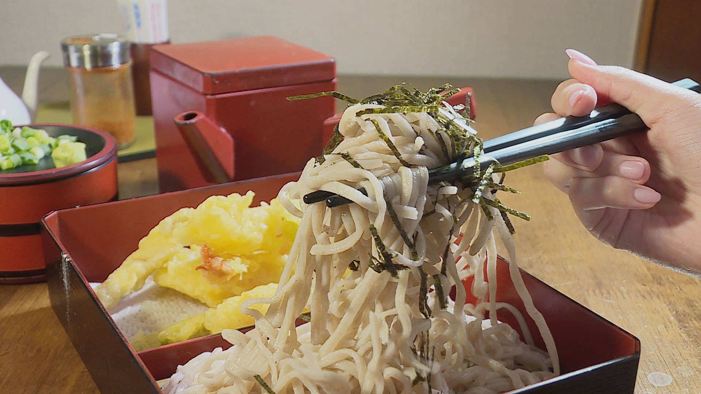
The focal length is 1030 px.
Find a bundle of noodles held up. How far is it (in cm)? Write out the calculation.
Pixel: (385, 270)
Edge pixels: (307, 390), (472, 132)
Size in the image = √((472 − 307)² + (390 − 132)²) = 306 px
Physical size ≈ 15.2 cm
Depth = focal length × physical size ÷ size in the image = 1030 × 15.2 ÷ 306 = 51.2 cm
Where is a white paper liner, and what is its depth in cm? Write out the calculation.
Pixel: (152, 308)
Edge pixels: (110, 314), (204, 304)
Size in the image = √((204 − 110)² + (314 − 304)²) = 95 px
Physical size ≈ 5.6 cm
Depth = focal length × physical size ÷ size in the image = 1030 × 5.6 ÷ 95 = 60.7 cm
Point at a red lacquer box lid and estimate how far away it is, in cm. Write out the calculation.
Pixel: (239, 68)
Edge pixels: (150, 62), (334, 65)
Size in the image = √((334 − 150)² + (65 − 62)²) = 184 px
Physical size ≈ 13.0 cm
Depth = focal length × physical size ÷ size in the image = 1030 × 13.0 ÷ 184 = 72.8 cm
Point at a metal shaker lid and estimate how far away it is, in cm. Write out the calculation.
Pixel: (95, 50)
Edge pixels: (63, 52), (128, 49)
Size in the image = √((128 − 63)² + (52 − 49)²) = 65 px
Physical size ≈ 5.2 cm
Depth = focal length × physical size ÷ size in the image = 1030 × 5.2 ÷ 65 = 82.4 cm
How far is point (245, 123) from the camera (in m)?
0.722
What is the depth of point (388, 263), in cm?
49.0
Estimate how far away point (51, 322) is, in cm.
62.3
